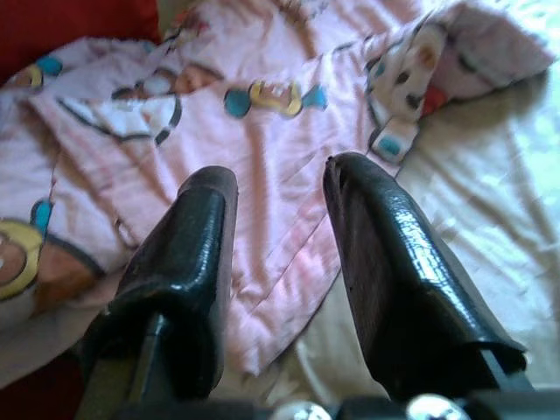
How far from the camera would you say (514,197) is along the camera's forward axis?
42.0 cm

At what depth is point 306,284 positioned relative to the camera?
35.6 cm

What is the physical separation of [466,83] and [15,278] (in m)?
0.602

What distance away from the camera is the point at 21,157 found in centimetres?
36.3

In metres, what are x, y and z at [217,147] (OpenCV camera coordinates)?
(-0.072, -0.073, 0.427)

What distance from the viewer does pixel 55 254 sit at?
0.329 metres

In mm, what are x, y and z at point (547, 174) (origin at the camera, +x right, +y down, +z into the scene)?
(350, -42, 443)

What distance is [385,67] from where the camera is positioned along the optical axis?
0.478m

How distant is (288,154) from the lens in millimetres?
424

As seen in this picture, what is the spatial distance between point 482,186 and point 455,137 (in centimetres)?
8.9

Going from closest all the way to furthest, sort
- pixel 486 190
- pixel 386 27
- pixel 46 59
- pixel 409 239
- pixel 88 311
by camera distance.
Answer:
pixel 409 239 < pixel 88 311 < pixel 486 190 < pixel 46 59 < pixel 386 27

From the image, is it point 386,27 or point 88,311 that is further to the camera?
point 386,27

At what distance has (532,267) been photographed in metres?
0.363

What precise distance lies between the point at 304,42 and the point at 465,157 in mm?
337

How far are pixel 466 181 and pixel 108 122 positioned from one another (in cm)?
44.4

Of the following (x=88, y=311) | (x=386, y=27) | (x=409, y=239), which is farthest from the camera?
(x=386, y=27)

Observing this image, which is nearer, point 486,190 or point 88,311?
point 88,311

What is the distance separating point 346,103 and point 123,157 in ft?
0.959

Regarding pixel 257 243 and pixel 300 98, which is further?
pixel 300 98

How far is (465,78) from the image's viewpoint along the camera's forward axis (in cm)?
49.9

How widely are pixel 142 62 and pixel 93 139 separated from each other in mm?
309

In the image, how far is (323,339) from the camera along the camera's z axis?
0.339 metres

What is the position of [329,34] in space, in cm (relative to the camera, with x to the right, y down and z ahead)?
(9.5, -30.7, 61.7)
